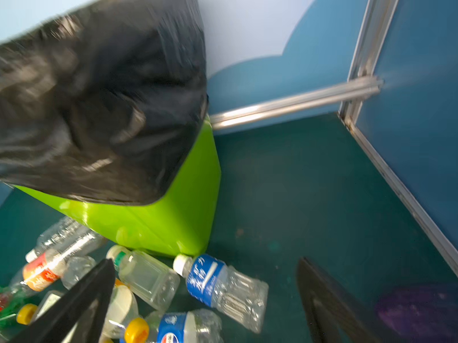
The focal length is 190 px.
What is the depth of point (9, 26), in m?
0.401
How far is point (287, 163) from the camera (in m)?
0.472
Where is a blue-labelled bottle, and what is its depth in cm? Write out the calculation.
Pixel: (219, 285)
Opposite edges: (174, 259), (265, 310)
Size in the image = √((265 - 174)² + (310 - 259)²) = 104 px
Actual size ≈ 16.2 cm
Distance from the camera = focal length × actual size / size in the image = 190 × 16.2 / 104 = 29.6 cm
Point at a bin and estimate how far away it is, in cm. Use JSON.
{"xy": [162, 213], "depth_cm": 24.9}
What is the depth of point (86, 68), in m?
0.110
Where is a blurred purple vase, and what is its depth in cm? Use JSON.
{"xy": [424, 309], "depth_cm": 18.8}
